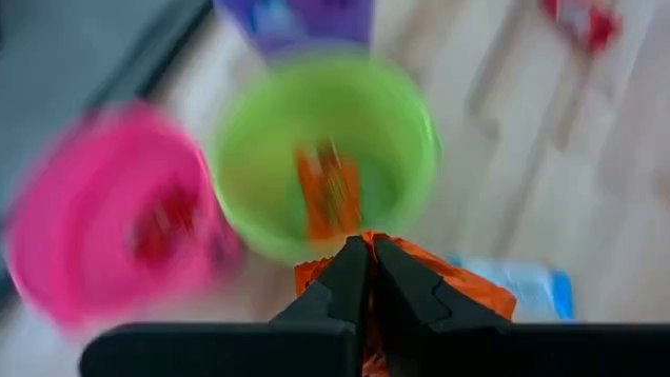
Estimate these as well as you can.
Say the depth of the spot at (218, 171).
approximately 22.8 centimeters

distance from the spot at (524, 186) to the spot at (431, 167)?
approximately 15.4 centimeters

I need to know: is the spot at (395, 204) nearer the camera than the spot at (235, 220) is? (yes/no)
no

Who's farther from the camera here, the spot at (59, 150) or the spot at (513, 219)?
the spot at (513, 219)

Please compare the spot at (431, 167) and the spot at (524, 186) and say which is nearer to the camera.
the spot at (431, 167)

